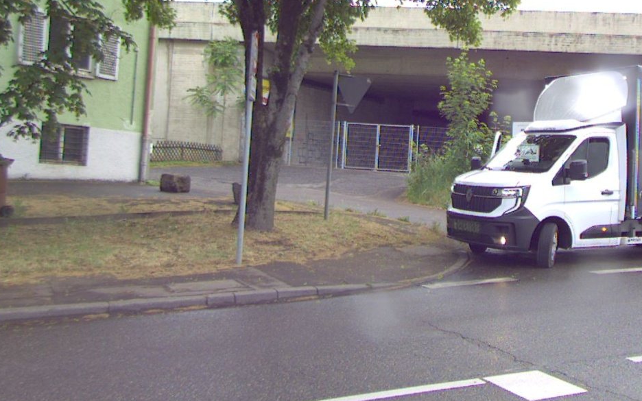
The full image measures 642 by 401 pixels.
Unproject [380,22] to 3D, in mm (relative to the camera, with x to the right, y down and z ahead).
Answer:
(2734, -7819, 30356)

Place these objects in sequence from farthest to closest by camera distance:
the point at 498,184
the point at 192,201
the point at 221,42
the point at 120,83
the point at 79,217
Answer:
the point at 221,42, the point at 120,83, the point at 192,201, the point at 79,217, the point at 498,184

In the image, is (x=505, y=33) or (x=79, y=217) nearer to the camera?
(x=79, y=217)

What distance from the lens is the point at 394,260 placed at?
1003 cm

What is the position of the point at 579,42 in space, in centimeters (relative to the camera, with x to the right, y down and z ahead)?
(1131, -665, 2830)

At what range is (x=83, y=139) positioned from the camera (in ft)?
58.4

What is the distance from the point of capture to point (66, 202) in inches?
506

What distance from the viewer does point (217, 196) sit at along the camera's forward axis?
15168 mm

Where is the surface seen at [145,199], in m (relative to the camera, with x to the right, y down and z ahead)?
(-3.43, -0.05, 13.83)

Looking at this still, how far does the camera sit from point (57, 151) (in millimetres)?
17484

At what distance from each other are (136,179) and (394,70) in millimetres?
17792

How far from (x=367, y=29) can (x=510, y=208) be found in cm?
2174

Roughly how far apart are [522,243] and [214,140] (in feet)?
79.4

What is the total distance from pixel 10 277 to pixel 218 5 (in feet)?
28.6

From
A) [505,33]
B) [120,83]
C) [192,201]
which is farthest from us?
[505,33]

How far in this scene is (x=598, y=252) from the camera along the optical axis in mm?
11295

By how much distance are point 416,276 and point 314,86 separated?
29407mm

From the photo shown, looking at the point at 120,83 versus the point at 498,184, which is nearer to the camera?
the point at 498,184

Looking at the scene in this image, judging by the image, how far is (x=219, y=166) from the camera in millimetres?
27324

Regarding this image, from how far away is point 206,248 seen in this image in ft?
33.3

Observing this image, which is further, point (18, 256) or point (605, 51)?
point (605, 51)

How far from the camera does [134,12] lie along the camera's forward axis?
14968mm

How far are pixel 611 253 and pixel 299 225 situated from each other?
5.45m
